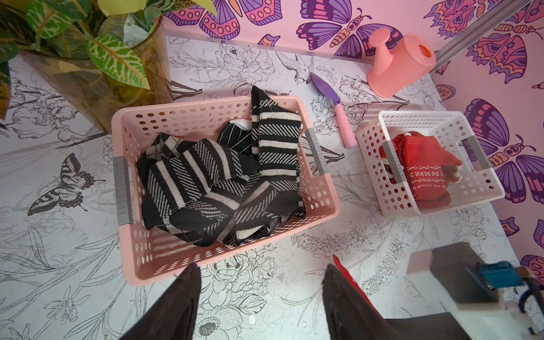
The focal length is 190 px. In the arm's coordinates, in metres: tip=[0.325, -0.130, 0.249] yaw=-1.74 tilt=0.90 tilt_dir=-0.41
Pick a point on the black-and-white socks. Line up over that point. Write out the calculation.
Black-and-white socks: pixel (206, 182)
Where the gripper would land: (226, 260)
Offset right in the picture ≈ -0.034 m
Offset up in the picture ≈ 0.097 m
Picture right, in the arm's axes = (cos(yaw), sin(yaw)) = (cos(-1.74), sin(-1.74)) = (-0.168, -0.986)
Picture up, in the arm's axes = (-sin(yaw), cos(yaw)) = (0.986, -0.168)
Move = offset right × picture right + offset up × picture up = -0.034 × (-0.168, -0.986) + 0.097 × (0.986, -0.168) = (0.101, 0.017) m
Goal = tip + move = (0.325, -0.130) + (0.101, 0.017) = (0.426, -0.113) m
Length of the move = √(0.101² + 0.017²) = 0.102 m
Lined up to begin with (within 0.02 m)? 0.102 ≥ 0.02, so no
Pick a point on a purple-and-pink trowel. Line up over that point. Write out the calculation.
Purple-and-pink trowel: pixel (338, 114)
Where the gripper would land: (226, 260)
Offset right in the picture ≈ 0.250 m
Offset up in the picture ≈ 0.288 m
Picture right, in the arm's axes = (cos(yaw), sin(yaw)) = (cos(-1.74), sin(-1.74)) = (-0.168, -0.986)
Picture up, in the arm's axes = (-sin(yaw), cos(yaw)) = (0.986, -0.168)
Move = offset right × picture right + offset up × picture up = 0.250 × (-0.168, -0.986) + 0.288 × (0.986, -0.168) = (0.242, -0.295) m
Goal = tip + move = (0.325, -0.130) + (0.242, -0.295) = (0.567, -0.425) m
Length of the move = √(0.242² + (-0.295)²) = 0.382 m
Lined up to begin with (within 0.02 m)? 0.382 ≥ 0.02, so no
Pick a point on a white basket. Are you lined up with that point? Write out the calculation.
White basket: pixel (379, 165)
Where the gripper would land: (226, 260)
Offset right in the picture ≈ 0.322 m
Offset up in the picture ≈ 0.170 m
Picture right, in the arm's axes = (cos(yaw), sin(yaw)) = (cos(-1.74), sin(-1.74)) = (-0.168, -0.986)
Picture up, in the arm's axes = (-sin(yaw), cos(yaw)) = (0.986, -0.168)
Move = offset right × picture right + offset up × picture up = 0.322 × (-0.168, -0.986) + 0.170 × (0.986, -0.168) = (0.114, -0.346) m
Goal = tip + move = (0.325, -0.130) + (0.114, -0.346) = (0.439, -0.476) m
Length of the move = √(0.114² + (-0.346)²) = 0.364 m
Lined up (within 0.02 m)? 0.364 ≥ 0.02, so no
